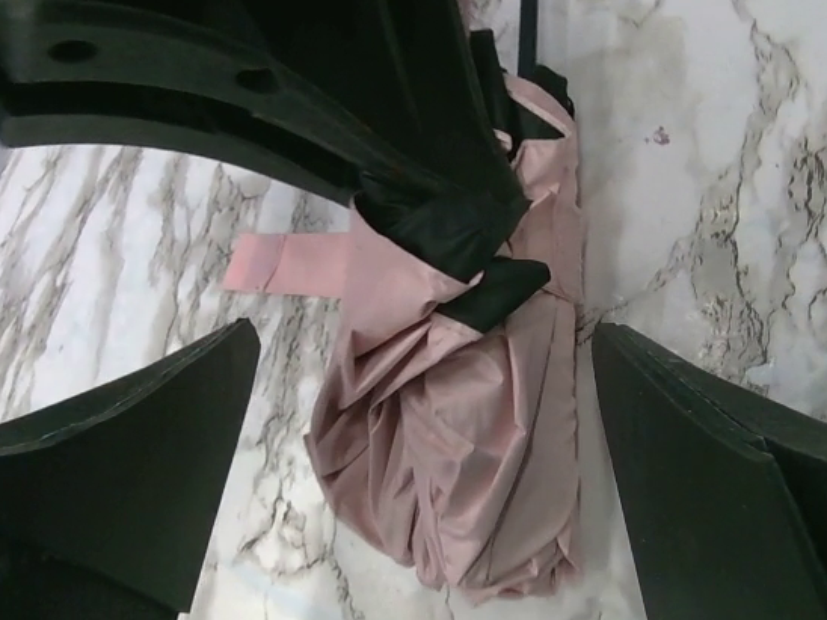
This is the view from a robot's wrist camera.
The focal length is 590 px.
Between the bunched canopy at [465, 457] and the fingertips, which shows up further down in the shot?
In the shot, the bunched canopy at [465, 457] appears further down.

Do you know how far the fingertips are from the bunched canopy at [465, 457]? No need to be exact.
Distance is 3 cm.

